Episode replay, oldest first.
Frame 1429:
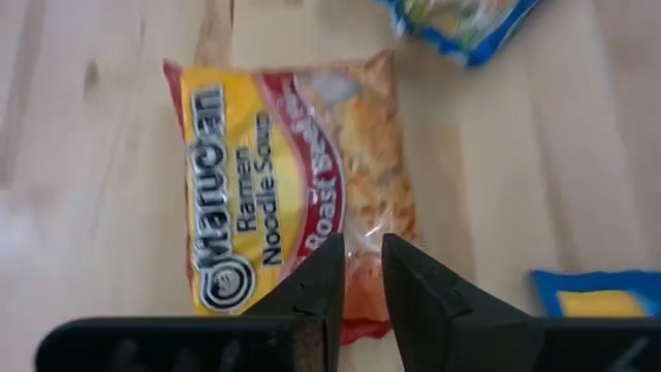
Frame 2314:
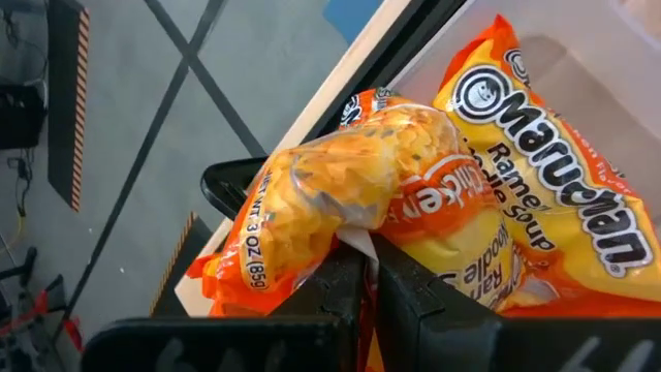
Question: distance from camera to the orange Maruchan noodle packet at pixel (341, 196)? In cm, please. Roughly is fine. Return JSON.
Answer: {"value_cm": 9}

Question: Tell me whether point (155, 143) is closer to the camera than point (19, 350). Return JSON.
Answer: {"value": true}

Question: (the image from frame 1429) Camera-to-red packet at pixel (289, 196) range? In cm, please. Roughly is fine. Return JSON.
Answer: {"value_cm": 14}

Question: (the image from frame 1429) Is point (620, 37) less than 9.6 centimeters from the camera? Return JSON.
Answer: {"value": false}

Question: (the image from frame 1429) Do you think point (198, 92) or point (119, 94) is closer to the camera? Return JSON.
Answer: {"value": "point (198, 92)"}

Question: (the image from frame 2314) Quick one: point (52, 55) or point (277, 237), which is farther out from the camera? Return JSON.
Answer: {"value": "point (52, 55)"}

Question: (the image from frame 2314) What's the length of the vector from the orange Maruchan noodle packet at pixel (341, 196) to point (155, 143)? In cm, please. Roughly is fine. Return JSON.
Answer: {"value_cm": 211}

